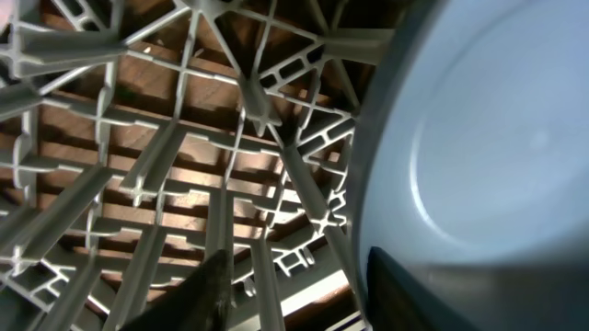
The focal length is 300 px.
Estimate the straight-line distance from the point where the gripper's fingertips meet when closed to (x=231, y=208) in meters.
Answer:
0.118

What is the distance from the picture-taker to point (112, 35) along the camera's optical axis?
0.150 m

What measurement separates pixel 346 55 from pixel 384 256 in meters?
0.124

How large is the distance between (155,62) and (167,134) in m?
0.041

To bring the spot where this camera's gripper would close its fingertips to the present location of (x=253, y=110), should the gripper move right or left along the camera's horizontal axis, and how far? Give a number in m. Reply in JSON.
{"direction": "left", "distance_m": 0.020}

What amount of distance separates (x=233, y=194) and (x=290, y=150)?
5.3 cm

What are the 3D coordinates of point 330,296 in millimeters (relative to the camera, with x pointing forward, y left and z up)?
(277, -36, -123)

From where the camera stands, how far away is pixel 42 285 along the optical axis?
0.663ft

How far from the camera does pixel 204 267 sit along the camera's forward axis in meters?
0.079

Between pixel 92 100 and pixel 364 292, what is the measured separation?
0.177 meters

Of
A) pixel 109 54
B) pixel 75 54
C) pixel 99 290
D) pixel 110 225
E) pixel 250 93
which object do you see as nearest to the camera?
pixel 75 54

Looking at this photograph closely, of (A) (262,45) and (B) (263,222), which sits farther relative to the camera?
(B) (263,222)

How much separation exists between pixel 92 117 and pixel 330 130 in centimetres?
14.1

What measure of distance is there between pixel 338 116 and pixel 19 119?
19.0cm

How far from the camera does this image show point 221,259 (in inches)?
3.29

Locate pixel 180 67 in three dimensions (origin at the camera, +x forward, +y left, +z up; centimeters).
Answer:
(17.2, 6.4, 5.6)

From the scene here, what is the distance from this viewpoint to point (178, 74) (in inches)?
6.96

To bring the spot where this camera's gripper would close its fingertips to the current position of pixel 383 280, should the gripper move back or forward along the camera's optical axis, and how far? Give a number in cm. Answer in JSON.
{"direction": "back", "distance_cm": 1.8}

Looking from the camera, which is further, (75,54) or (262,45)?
(262,45)

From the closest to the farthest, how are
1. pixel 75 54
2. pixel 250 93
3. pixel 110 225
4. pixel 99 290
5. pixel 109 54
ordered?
pixel 75 54
pixel 109 54
pixel 250 93
pixel 110 225
pixel 99 290

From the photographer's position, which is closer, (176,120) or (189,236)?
(176,120)

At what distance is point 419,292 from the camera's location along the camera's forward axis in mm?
65

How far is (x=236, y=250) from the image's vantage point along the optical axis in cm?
23.5

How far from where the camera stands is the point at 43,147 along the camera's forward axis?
0.179 meters

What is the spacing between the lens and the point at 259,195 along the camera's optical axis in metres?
0.220

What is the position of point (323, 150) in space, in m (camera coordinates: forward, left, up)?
(0.208, -0.022, 0.010)

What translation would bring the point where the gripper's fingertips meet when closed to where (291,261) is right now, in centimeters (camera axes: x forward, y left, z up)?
(14.5, 0.0, -4.3)
